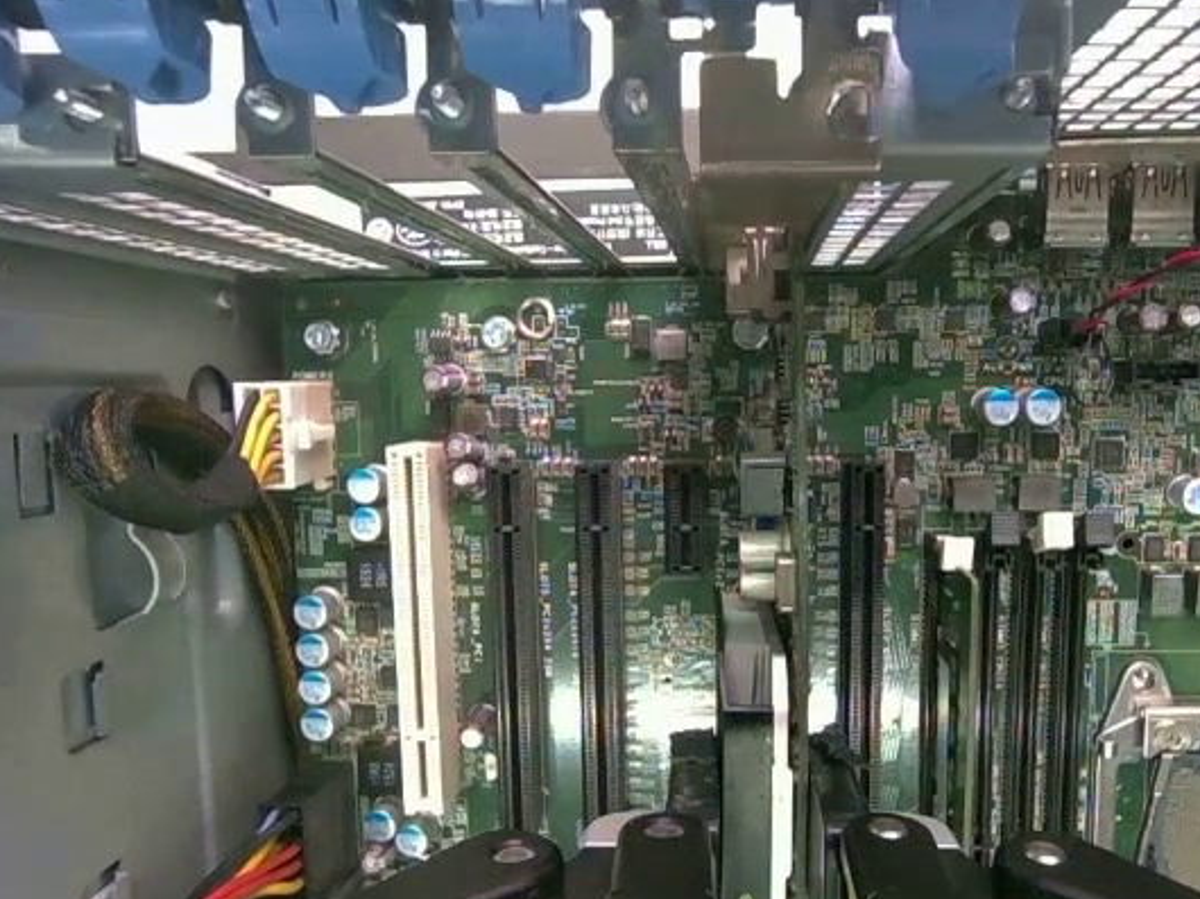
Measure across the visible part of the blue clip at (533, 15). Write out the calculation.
True size ~ 1.1 cm
Edge pixels: (457, 22), (579, 12)
Size in the image = sqrt((579 - 457)**2 + (22 - 12)**2) = 122 px
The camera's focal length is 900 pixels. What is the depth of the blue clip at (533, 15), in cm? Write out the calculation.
Distance = focal length * true size / size in the image = 900 * 1.1 / 122 = 8.1 cm
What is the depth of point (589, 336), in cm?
20.7
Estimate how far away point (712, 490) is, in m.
0.21
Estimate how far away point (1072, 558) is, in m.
0.20
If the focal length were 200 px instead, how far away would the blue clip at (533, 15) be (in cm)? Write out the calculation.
Distance = focal length * true size / size in the image = 200 * 1.1 / 122 = 1.8 cm
